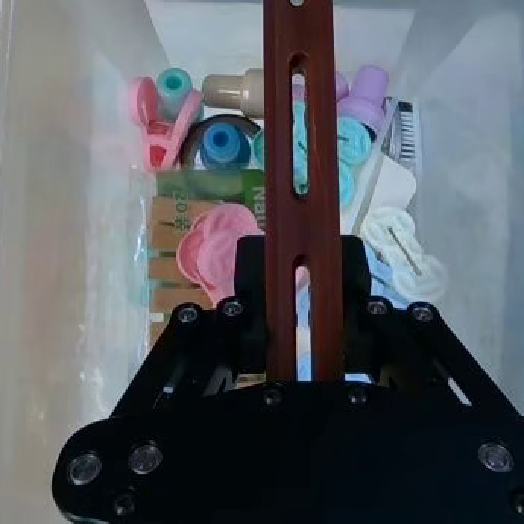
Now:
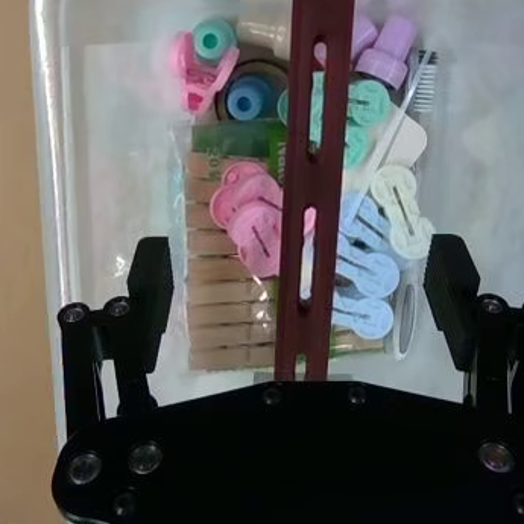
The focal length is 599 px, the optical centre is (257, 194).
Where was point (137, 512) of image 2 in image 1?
on the gripper
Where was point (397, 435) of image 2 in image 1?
on the gripper
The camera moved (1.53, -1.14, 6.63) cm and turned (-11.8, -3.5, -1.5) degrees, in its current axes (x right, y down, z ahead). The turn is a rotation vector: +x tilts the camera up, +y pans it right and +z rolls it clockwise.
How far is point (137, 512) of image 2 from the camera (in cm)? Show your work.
In image 1: it moves with the camera, so can't triangulate
Depth by eye ≈ 10.1 cm
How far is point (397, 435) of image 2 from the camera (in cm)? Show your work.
In image 1: it moves with the camera, so can't triangulate
Depth by eye ≈ 11.3 cm
